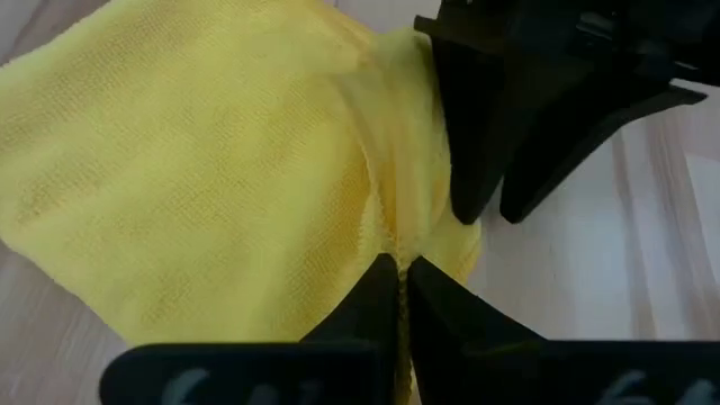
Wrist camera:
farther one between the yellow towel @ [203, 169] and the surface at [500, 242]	The surface at [500, 242]
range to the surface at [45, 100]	13 cm
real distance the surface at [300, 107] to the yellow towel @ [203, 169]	5 cm
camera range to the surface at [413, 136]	14 cm
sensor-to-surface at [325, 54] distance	16 cm
